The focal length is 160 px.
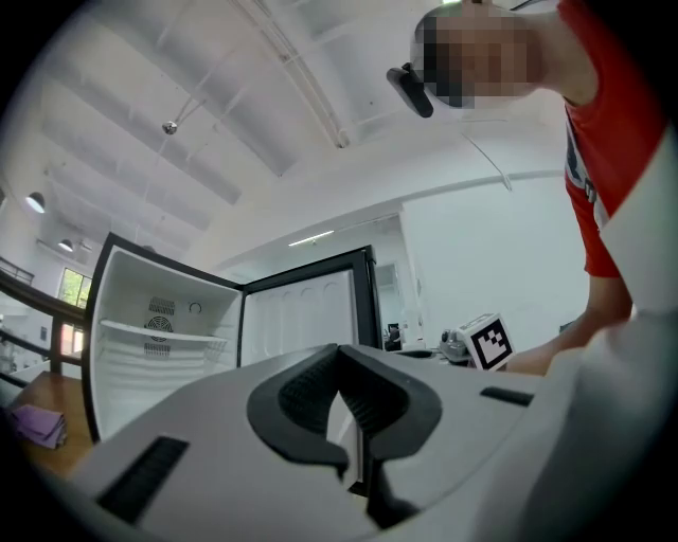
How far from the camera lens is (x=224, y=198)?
117.33 inches

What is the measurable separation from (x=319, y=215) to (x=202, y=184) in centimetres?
294.8

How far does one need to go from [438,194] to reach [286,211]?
1.865m

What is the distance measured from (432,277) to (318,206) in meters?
1.456

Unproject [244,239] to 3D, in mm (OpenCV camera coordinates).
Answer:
(-1570, -482, 2412)

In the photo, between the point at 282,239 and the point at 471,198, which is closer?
the point at 471,198

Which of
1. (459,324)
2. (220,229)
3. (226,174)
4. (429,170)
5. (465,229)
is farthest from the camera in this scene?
(220,229)

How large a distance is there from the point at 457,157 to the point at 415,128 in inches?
33.11

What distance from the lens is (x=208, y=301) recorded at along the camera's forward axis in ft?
1.666

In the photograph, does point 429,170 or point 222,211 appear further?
point 222,211

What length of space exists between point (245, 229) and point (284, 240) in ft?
3.481

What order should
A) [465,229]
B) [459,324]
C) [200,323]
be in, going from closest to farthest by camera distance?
[200,323], [459,324], [465,229]

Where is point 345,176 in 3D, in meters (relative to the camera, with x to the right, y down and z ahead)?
(0.088, -1.157, 1.832)

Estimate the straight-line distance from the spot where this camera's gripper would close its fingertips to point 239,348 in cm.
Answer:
50.1

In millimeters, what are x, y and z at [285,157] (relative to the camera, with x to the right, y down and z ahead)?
(-933, -1959, 2395)

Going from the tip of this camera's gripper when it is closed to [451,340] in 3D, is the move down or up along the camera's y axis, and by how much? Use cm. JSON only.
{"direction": "down", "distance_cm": 5.2}

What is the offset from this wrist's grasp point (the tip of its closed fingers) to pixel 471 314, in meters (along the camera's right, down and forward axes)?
(0.958, 0.283, 0.832)

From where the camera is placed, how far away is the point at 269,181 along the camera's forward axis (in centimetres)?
273.5

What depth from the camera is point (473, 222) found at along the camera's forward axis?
3.619 feet

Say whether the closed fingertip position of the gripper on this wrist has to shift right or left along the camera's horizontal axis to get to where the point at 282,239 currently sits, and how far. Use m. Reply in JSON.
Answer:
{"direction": "left", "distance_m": 0.758}

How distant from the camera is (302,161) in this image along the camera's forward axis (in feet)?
7.983

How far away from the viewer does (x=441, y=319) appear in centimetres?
102.8

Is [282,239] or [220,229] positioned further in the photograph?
[220,229]

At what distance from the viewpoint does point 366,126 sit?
1.857 metres

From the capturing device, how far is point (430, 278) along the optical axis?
1.145 meters

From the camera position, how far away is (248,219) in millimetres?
2589

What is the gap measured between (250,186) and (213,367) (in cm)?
364.3
